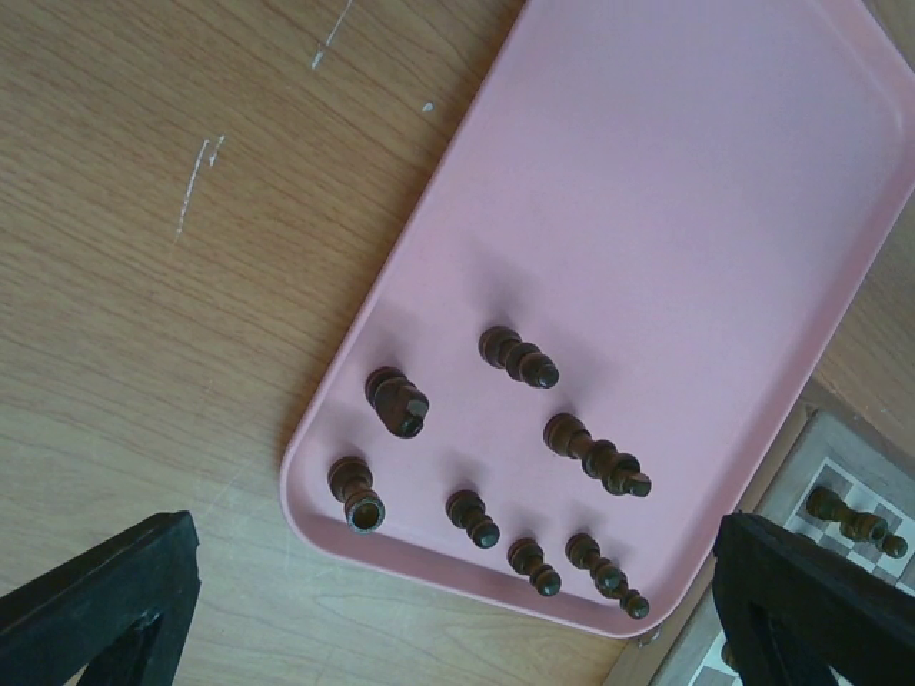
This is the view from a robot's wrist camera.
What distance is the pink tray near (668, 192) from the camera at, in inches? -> 9.5
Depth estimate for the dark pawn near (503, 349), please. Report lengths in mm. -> 215
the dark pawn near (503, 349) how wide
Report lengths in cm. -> 1.4
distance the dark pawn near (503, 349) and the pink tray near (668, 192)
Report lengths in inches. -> 4.1
